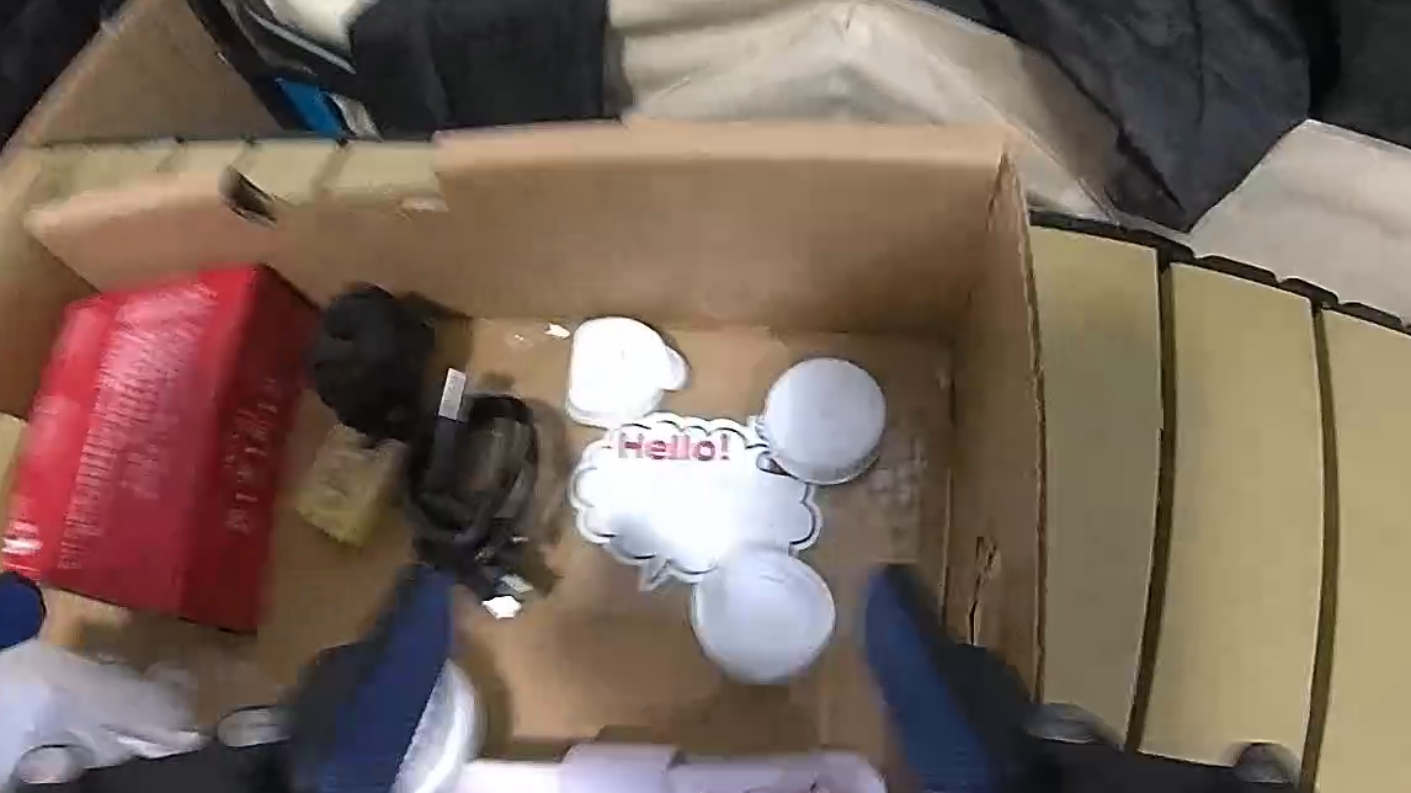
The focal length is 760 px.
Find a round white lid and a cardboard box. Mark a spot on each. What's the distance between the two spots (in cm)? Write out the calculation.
Round white lid: pixel (763, 611), depth ≈ 16.2 cm
Cardboard box: pixel (770, 245), depth ≈ 15.6 cm
Difference across the image ≈ 8.0 cm
Depth difference = 16.2 - 15.6 = 0.6 cm
Distance = √(difference across the image² + depth difference²) = √(8.0² + 0.6²) = 8.0 cm
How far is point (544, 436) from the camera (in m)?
0.193
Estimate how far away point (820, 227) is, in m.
0.148
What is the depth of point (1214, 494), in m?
0.155
